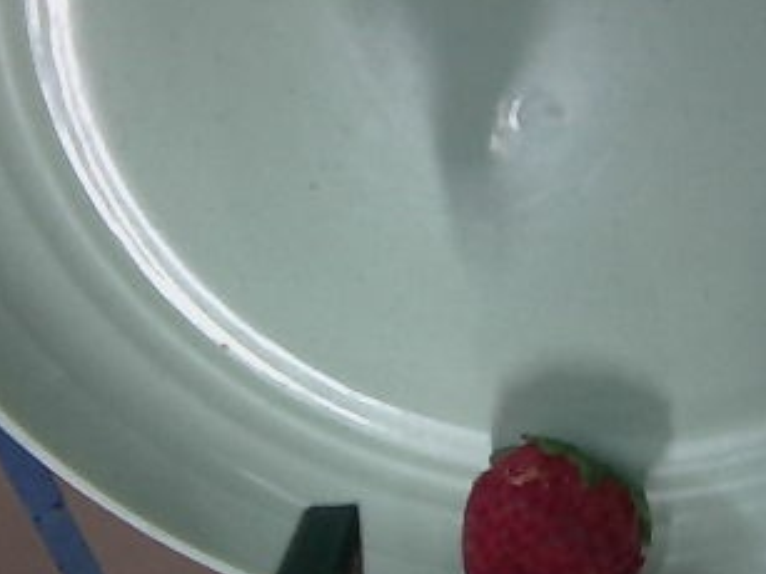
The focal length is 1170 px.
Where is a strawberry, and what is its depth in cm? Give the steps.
Location: (555, 527)
Endpoints: (462, 550), (644, 550)
Size in pixels = 644 - 462 = 182 px
Physical size ~ 3.0 cm
Depth = focal length * physical size / size in pixels = 1170 * 3.0 / 182 = 19.3 cm
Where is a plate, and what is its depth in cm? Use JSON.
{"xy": [754, 86], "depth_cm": 15.6}
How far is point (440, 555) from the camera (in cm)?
20.7
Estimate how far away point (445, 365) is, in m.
0.193
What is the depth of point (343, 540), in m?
0.138
